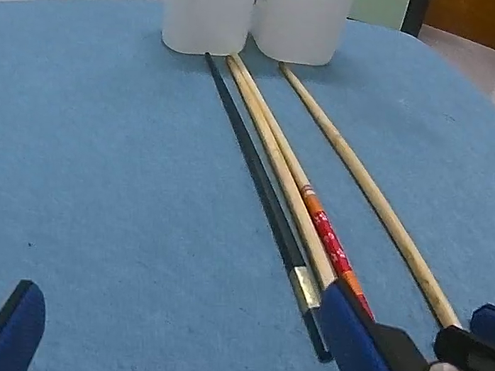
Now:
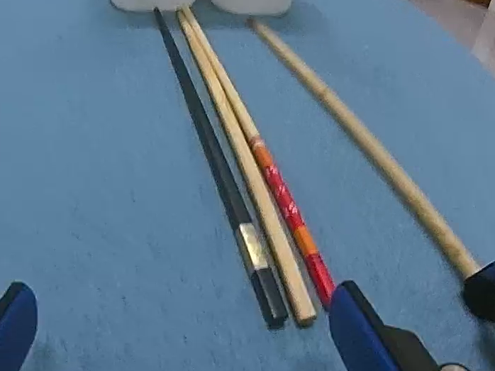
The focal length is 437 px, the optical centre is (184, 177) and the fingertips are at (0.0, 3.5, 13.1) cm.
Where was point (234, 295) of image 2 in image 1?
[289, 330]
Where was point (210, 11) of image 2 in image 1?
[257, 58]
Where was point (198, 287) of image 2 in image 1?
[259, 322]
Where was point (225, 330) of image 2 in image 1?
[283, 360]
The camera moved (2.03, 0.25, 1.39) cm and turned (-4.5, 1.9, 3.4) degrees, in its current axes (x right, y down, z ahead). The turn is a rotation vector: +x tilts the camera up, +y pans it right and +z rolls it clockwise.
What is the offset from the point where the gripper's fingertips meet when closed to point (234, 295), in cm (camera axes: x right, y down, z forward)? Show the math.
Same point in image 1: (289, 330)
Lens distortion: too large to triangulate
Estimated depth ≈ 14.6 cm
Right of the camera ≈ 1.7 cm
Down from the camera ≈ 4.1 cm
From the fingertips = (right, down, depth) − fingertips = (1.7, 4.1, 14.6) − (0.0, 3.5, 13.1) = (1.7, 0.6, 1.5) cm
Between the fingers? maybe
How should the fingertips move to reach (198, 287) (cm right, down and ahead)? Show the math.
Same point in image 1: (259, 322)
Lens distortion: too large to triangulate
Estimated depth ≈ 14.8 cm
Right of the camera = (x − centre x) × depth ÷ focal length = (198 − 184) × 14.8 ÷ 437 = 0.5 cm
Down from the camera = (y − centre y) × depth ÷ focal length = (287 − 177) × 14.8 ÷ 437 = 3.7 cm
From the fingertips = (right, down, depth) − fingertips = (0.5, 3.7, 14.8) − (0.0, 3.5, 13.1) = (0.5, 0.2, 1.7) cm
Between the fingers? no
